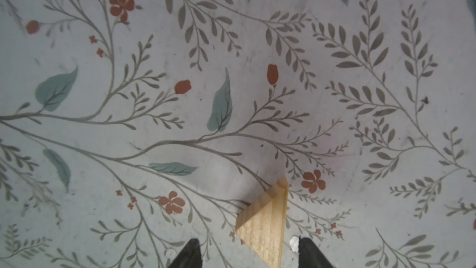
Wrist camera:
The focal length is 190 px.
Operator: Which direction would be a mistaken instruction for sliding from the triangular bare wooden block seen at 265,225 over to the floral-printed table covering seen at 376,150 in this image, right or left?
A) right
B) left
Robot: B)
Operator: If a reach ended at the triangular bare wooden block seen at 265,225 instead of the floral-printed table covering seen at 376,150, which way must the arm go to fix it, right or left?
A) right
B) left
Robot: A)
